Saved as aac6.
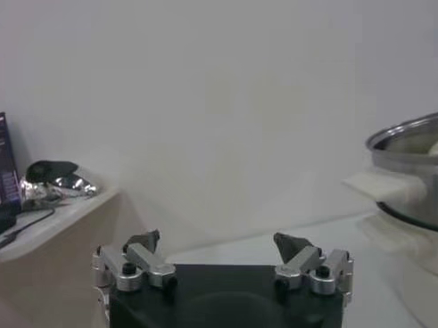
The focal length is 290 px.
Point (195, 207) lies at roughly 73 cm from the camera.
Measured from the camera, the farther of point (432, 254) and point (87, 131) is point (87, 131).
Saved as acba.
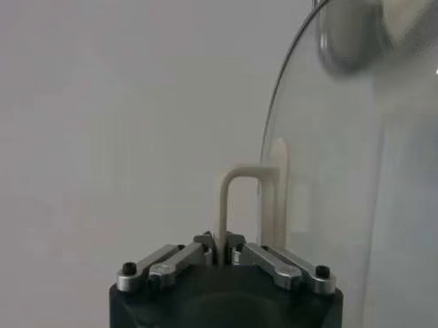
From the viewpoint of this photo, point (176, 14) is 55 cm away.
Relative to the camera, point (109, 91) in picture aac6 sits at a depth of 70 cm.
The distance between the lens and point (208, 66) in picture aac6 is 67 cm.
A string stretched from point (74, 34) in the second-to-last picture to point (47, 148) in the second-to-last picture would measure 29 cm.
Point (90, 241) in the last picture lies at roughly 59 cm from the camera.
